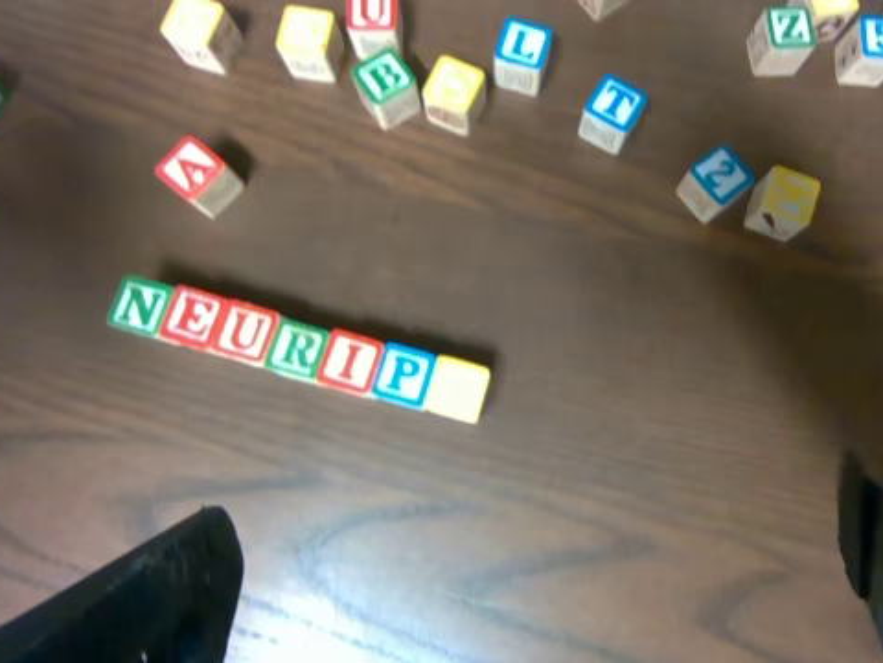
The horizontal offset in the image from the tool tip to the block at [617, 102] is 5.2 cm to the right.
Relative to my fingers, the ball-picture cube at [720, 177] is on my right.
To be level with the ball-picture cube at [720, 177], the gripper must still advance 29.0 cm.
